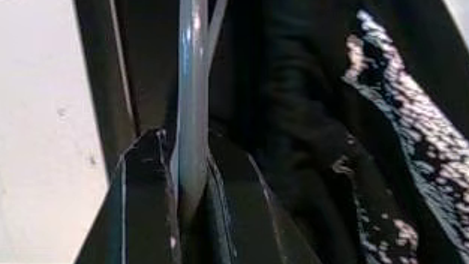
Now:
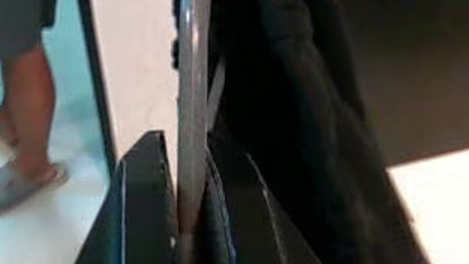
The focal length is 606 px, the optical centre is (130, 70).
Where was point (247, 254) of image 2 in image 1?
on the gripper
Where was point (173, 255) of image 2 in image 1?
on the gripper
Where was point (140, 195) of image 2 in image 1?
on the gripper
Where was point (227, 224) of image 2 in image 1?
on the gripper
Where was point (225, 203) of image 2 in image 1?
on the gripper
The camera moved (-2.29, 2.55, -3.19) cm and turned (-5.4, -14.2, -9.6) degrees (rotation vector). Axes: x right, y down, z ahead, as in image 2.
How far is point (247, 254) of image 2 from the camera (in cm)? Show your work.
In image 1: it moves with the camera, so can't triangulate
Estimated depth ≈ 7.1 cm
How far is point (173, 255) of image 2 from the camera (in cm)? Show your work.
In image 1: it moves with the camera, so can't triangulate
Estimated depth ≈ 7.0 cm
